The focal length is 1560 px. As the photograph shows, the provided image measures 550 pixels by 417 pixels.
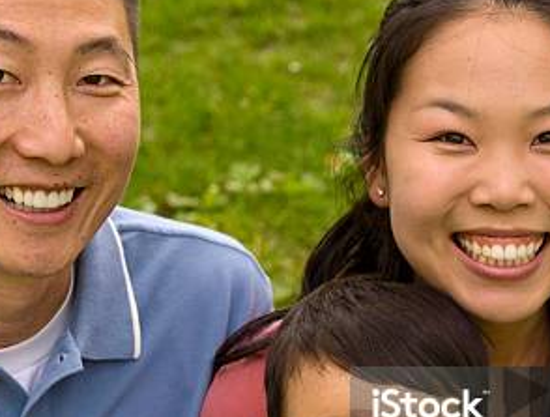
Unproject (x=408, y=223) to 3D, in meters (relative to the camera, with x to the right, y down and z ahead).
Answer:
(0.23, 0.03, 2.70)

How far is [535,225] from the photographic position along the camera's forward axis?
2639 millimetres

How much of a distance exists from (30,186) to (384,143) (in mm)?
640

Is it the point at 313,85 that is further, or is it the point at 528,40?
the point at 313,85

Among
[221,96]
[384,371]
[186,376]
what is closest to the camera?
[384,371]

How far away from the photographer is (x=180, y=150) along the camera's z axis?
585 centimetres

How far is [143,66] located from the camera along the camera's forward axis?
6417 mm

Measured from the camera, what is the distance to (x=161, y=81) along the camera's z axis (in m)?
6.28

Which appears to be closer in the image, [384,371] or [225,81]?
[384,371]

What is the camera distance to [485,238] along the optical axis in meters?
2.67

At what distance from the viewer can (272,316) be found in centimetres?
298

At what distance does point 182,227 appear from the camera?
3190 mm

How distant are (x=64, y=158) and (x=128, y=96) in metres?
0.19

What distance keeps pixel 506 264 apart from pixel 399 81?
0.39 metres

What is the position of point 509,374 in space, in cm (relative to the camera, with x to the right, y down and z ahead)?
(43, 31, 288)

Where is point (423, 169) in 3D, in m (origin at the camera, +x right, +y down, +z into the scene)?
(0.25, -0.07, 2.67)

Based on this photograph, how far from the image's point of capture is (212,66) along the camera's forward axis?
640 cm

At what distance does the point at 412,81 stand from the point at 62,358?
0.80 metres

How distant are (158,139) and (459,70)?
3308 mm

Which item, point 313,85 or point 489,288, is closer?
point 489,288

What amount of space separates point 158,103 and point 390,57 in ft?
11.2

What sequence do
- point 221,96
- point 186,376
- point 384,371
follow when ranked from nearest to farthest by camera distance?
point 384,371 < point 186,376 < point 221,96

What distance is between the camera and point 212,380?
3.02 meters
